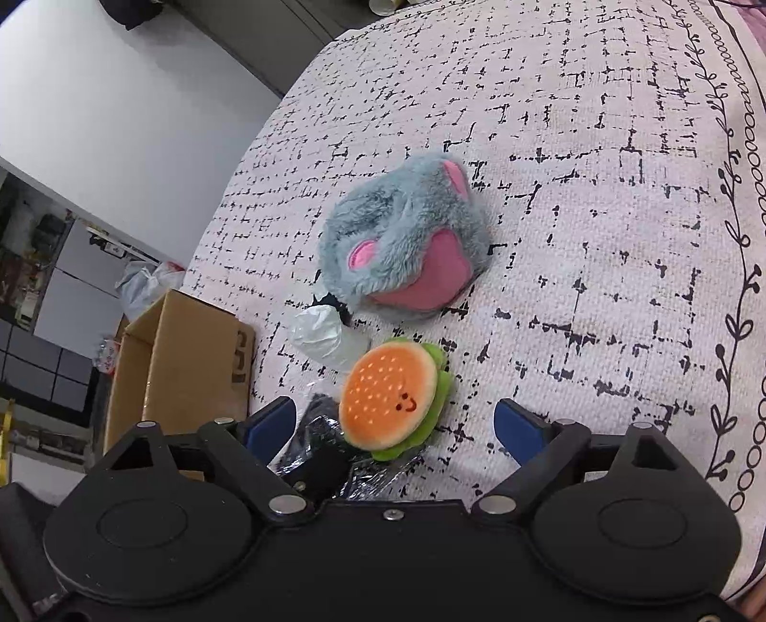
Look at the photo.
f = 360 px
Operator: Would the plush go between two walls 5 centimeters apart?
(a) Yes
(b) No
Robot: (b) No
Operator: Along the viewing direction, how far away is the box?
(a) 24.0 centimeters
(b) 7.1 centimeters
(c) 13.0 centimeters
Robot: (a) 24.0 centimeters
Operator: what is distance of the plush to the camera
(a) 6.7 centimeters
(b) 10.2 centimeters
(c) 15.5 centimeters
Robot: (c) 15.5 centimeters
